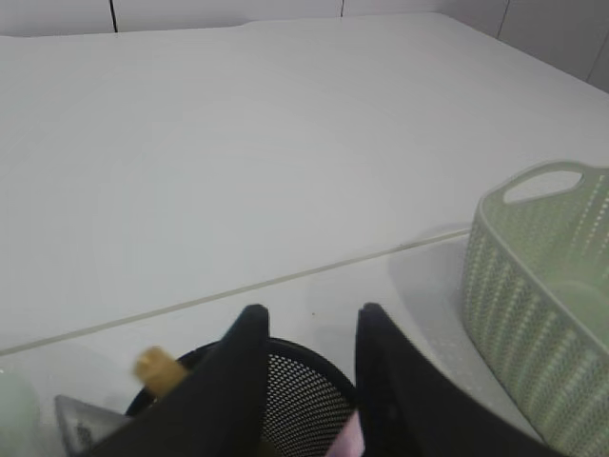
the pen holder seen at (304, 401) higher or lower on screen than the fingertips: lower
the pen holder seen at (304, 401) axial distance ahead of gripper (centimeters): 4
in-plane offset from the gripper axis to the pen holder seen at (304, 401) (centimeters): left 0, down 6
